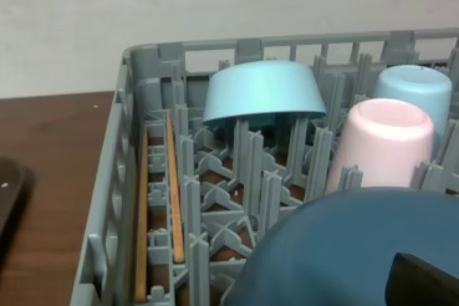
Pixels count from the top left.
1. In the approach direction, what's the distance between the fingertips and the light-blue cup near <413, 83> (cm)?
24.9 cm more.
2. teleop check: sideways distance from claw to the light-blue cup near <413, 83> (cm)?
Should be 18.9 cm right.
